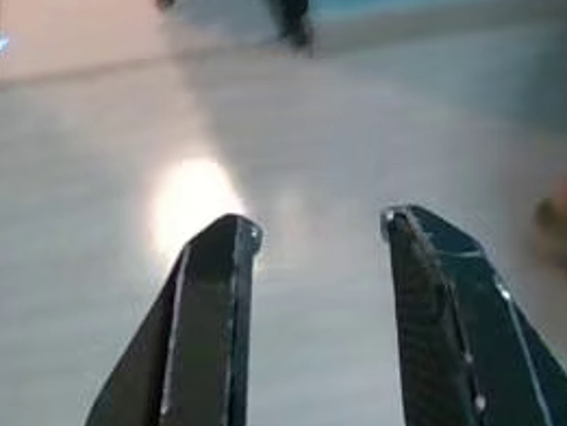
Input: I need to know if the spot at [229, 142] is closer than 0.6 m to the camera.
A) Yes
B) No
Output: B
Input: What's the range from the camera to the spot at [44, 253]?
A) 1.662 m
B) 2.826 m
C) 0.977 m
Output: C
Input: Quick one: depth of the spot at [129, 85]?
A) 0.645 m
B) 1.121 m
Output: B
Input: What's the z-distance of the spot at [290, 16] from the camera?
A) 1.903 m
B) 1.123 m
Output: B
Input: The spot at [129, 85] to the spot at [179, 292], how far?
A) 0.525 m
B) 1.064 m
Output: B
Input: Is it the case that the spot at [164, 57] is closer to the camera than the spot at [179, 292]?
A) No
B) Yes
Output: A
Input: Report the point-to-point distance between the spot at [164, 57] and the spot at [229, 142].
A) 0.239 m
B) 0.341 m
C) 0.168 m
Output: C
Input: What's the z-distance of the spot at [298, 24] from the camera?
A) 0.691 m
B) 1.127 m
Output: B
